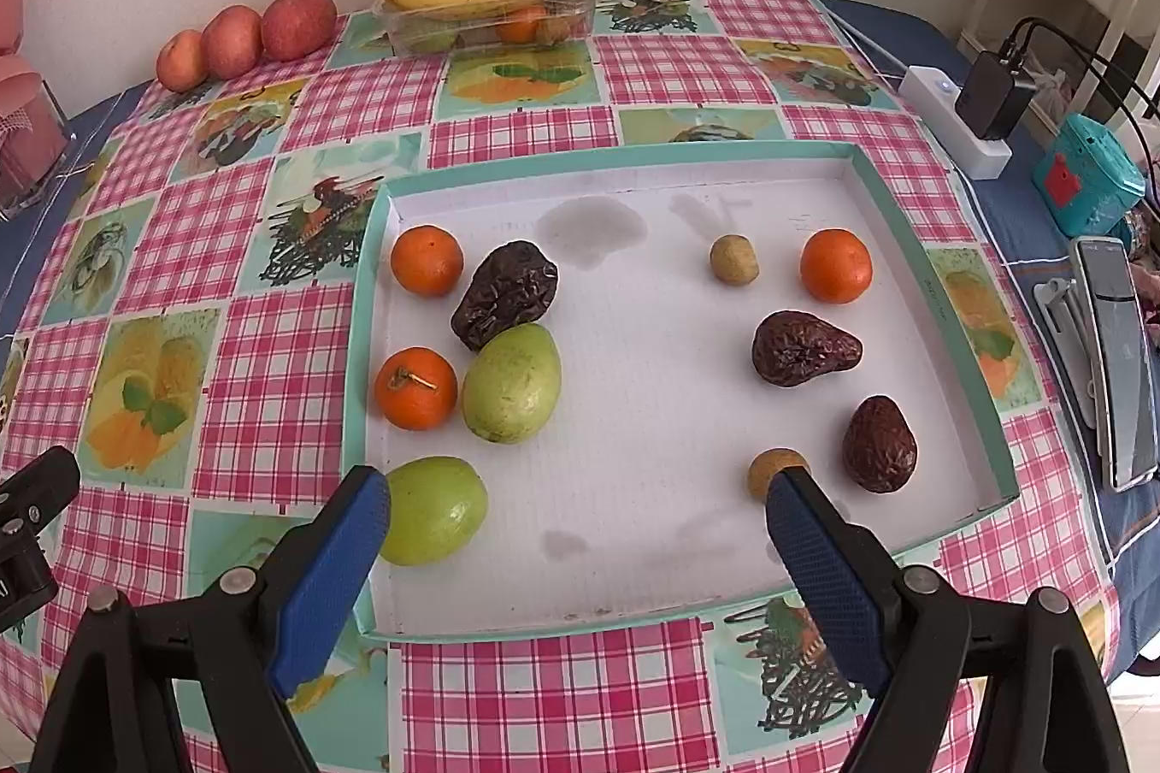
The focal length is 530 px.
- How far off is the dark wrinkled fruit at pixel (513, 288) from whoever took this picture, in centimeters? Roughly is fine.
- 23 cm
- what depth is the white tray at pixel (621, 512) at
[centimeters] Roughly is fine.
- 21 cm
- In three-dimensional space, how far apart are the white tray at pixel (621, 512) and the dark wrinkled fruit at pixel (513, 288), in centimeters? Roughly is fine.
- 11 cm
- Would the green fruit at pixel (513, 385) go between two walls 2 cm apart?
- nope
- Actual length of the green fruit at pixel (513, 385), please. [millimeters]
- 53 mm
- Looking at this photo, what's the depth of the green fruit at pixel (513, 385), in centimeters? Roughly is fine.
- 20 cm
